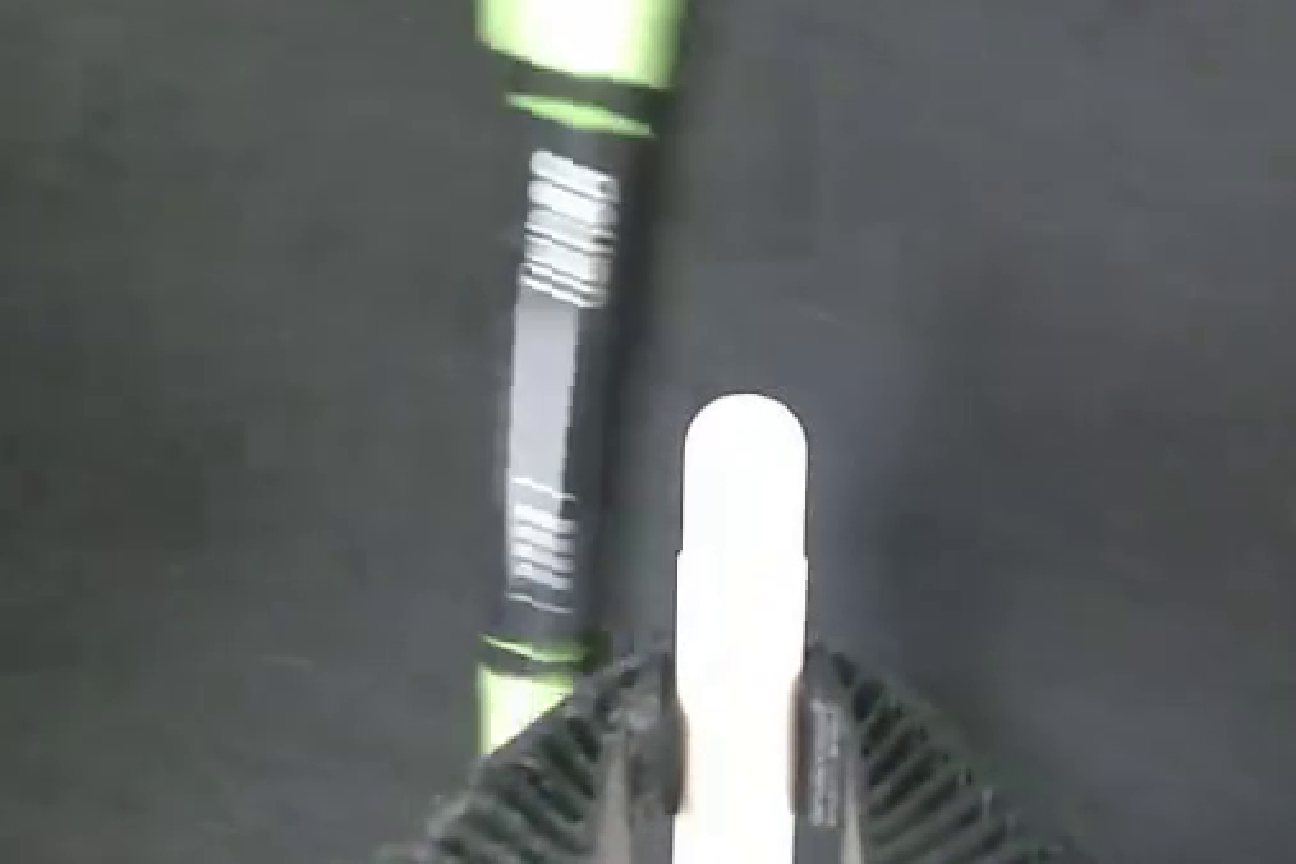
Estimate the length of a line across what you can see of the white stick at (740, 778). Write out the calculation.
Real span ≈ 1.2 cm
Edges: (683, 777), (793, 779)
Span in pixels = √((793 − 683)² + (779 − 777)²) = 110 px
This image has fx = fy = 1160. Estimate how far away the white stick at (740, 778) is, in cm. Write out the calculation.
Distance from the camera = focal length × real span / span in pixels = 1160 × 1.2 / 110 = 12.7 cm
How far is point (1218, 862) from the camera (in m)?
0.172
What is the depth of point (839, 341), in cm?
14.9
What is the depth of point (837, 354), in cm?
14.9
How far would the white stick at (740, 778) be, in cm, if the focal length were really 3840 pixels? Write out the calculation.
Distance from the camera = focal length × real span / span in pixels = 3840 × 1.2 / 110 = 41.9 cm
